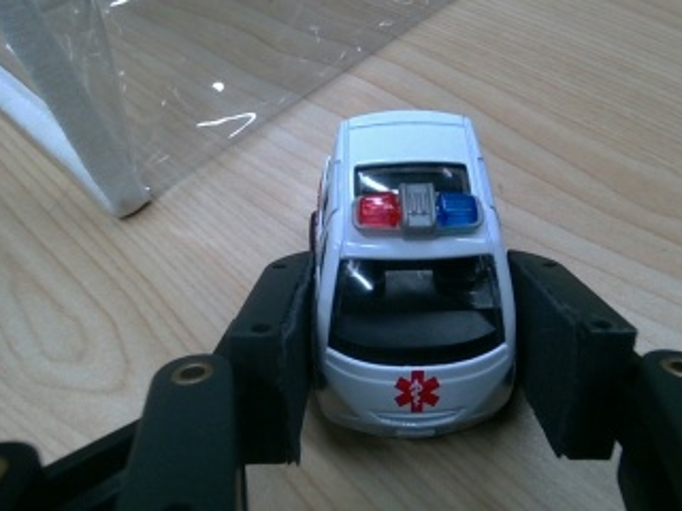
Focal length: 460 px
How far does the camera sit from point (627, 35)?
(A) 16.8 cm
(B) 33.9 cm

(A) 16.8 cm

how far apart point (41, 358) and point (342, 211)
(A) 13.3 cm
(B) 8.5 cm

(B) 8.5 cm

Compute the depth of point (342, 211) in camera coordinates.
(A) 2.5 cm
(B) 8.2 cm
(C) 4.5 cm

(B) 8.2 cm

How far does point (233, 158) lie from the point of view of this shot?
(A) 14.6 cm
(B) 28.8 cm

(A) 14.6 cm

